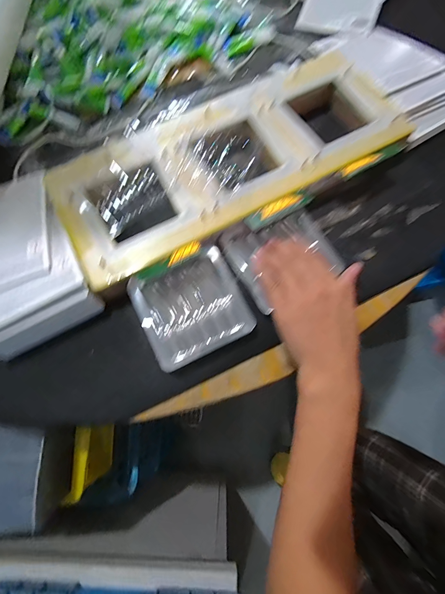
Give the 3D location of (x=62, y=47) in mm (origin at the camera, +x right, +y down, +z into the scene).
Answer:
(-230, -358, 412)

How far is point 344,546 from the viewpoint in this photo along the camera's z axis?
232mm

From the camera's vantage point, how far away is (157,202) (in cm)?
32.9

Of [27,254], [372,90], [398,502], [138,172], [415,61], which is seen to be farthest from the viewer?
[398,502]

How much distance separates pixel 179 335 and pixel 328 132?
0.378 meters

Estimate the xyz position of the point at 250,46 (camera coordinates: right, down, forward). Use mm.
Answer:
(44, -392, 450)

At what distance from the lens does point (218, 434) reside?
96.3 centimetres

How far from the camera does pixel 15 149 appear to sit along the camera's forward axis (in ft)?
1.272

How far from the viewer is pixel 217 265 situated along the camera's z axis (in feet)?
1.037

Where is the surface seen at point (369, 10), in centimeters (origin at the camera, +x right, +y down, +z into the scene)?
(23.8, -46.3, 46.3)

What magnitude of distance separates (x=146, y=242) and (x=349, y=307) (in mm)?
220

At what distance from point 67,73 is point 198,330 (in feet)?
1.347

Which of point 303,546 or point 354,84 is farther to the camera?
point 354,84

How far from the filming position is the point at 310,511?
0.236 metres

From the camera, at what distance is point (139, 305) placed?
0.970 ft

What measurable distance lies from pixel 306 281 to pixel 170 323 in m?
0.146

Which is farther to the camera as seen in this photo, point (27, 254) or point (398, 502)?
point (398, 502)

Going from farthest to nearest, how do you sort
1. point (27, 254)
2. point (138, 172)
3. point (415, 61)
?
point (415, 61)
point (138, 172)
point (27, 254)

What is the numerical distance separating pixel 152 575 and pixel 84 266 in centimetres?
43.7

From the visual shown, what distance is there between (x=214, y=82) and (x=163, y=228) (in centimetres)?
27.7

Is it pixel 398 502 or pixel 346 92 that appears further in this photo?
pixel 398 502

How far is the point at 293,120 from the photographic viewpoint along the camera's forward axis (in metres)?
0.358

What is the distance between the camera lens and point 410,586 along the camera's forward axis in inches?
15.93
